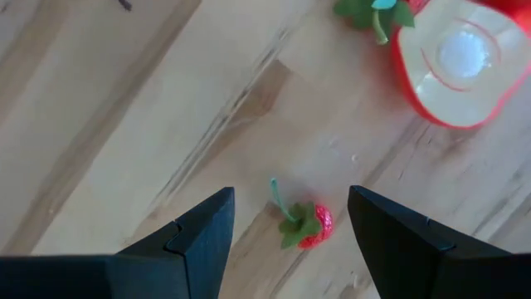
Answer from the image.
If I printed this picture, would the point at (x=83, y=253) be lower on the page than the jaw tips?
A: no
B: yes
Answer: B
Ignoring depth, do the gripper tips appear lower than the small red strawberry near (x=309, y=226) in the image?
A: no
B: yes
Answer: A
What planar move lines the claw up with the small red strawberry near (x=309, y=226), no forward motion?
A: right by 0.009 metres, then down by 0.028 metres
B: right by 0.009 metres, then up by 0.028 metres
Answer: A
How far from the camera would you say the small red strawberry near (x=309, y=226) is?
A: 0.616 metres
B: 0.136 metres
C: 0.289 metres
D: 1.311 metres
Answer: B
